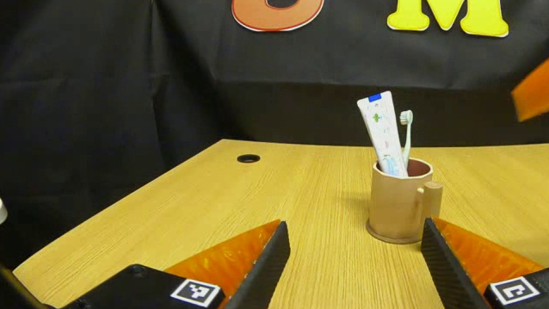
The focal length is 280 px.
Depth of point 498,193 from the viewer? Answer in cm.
34.4
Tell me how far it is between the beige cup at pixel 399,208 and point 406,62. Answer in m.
0.460
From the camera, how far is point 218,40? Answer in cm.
65.4
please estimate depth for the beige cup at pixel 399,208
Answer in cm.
28.1
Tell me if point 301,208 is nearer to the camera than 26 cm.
No
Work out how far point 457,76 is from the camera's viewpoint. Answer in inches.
21.1
